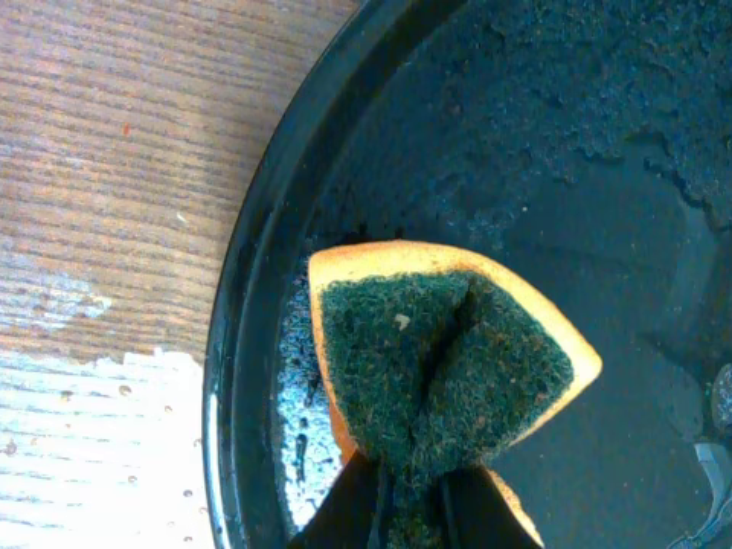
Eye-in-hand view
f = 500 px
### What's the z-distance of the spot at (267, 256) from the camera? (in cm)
13.6 cm

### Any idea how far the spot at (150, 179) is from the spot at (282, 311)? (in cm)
5.3 cm

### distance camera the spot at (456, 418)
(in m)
0.083 m

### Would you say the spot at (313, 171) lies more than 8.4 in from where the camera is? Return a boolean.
false

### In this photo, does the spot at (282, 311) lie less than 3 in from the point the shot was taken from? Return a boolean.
false

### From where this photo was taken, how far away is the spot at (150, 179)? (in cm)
14.6 cm

